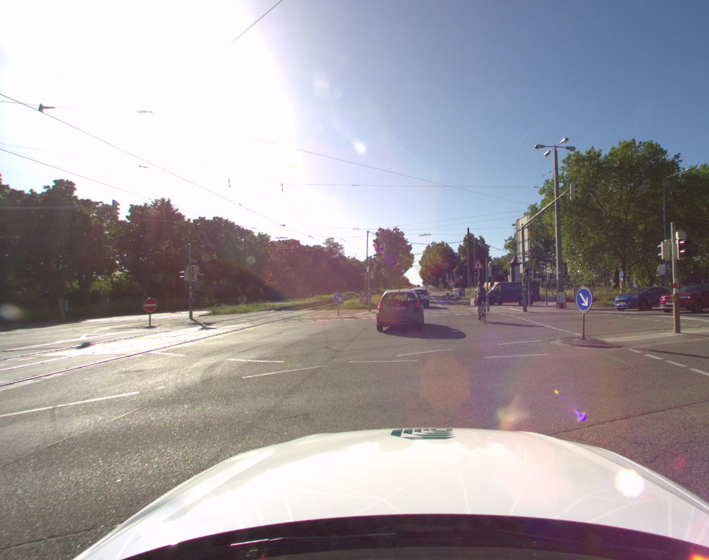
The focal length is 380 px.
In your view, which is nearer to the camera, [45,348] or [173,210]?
[45,348]

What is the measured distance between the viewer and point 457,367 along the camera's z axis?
6.64 metres

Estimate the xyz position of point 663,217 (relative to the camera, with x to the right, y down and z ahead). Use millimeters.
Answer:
(30183, -6070, 32493)

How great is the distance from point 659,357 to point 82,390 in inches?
397

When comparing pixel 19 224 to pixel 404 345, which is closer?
pixel 404 345

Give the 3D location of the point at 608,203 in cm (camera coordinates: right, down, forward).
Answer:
(3025, -897, 4072)

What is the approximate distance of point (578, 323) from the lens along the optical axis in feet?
43.9

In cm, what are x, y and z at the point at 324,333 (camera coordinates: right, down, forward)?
(-89, 178, 1298)

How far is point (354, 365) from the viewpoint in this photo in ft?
24.2

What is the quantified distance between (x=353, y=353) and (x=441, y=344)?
7.48 feet

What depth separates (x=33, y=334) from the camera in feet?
55.8

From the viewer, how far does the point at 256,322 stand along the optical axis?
18676 millimetres

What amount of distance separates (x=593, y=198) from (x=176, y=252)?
164 ft

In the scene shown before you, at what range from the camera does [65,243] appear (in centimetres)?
3528

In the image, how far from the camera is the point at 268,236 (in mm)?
75272

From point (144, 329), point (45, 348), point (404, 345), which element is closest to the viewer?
point (404, 345)

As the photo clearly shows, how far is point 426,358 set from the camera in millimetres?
7693

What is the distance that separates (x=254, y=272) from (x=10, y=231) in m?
36.2

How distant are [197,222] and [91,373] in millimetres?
51926

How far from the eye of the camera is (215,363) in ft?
27.9

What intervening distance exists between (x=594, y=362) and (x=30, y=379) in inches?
404

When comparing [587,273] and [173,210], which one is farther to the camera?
[173,210]

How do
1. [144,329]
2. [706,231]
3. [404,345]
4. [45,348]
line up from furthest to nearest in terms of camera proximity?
1. [706,231]
2. [144,329]
3. [45,348]
4. [404,345]
